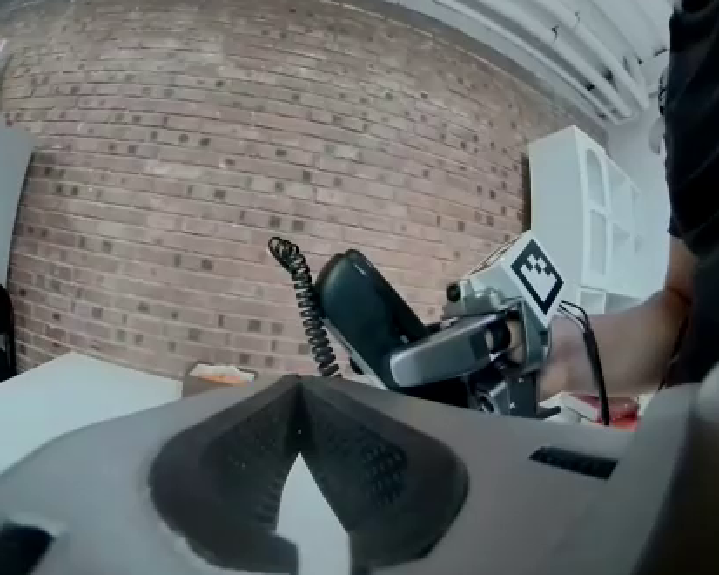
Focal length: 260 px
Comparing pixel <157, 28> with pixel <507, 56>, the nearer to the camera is pixel <157, 28>.
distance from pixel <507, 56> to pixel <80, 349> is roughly 2.54 meters
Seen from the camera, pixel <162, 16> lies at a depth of 0.54 meters.
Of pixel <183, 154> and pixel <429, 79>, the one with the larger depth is pixel <429, 79>.
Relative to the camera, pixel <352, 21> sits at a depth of 0.84 meters.
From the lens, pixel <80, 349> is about 0.61 meters away.
